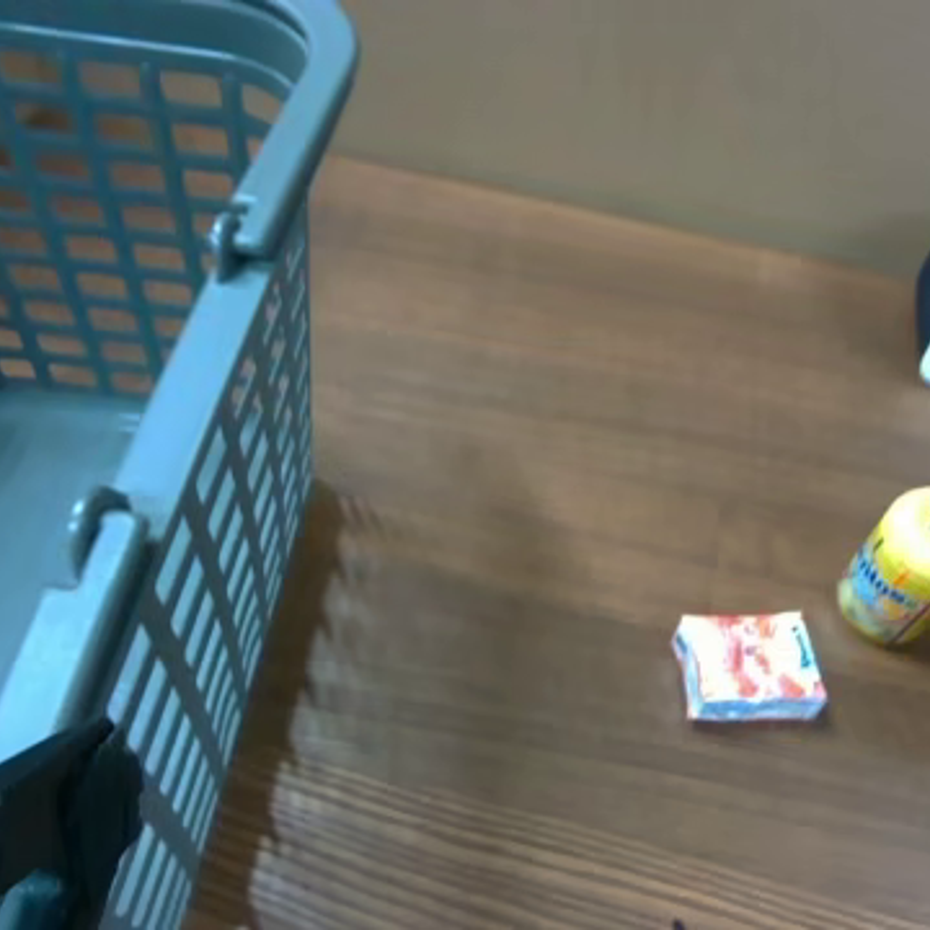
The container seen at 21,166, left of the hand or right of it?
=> left
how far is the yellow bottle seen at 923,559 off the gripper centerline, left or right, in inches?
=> 7.6 inches to the right
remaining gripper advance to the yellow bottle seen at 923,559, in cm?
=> 29.9 centimetres
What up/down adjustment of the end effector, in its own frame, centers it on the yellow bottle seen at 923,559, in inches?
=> 6.4 inches down
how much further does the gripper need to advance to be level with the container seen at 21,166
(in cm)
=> 33.8 centimetres
